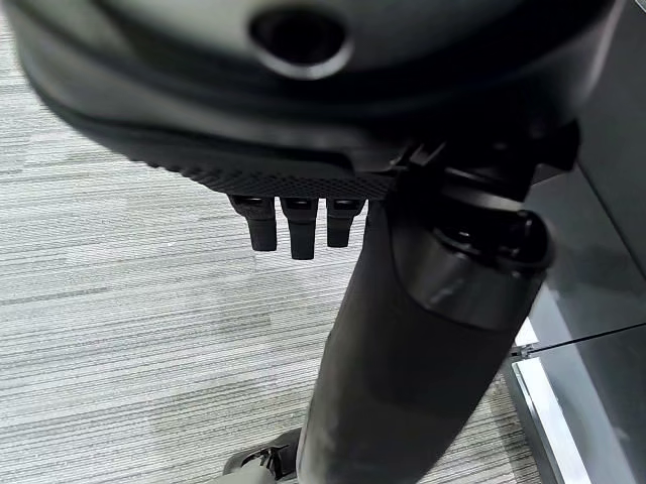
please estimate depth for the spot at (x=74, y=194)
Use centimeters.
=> about 67.3 centimeters
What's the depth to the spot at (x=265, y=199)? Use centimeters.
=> about 11.0 centimeters
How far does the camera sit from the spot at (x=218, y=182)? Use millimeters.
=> about 79 millimeters
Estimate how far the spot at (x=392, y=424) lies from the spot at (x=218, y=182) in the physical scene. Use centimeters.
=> about 7.2 centimeters
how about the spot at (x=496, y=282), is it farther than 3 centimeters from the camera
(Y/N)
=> Y
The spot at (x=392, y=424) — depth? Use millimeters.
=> about 69 millimeters
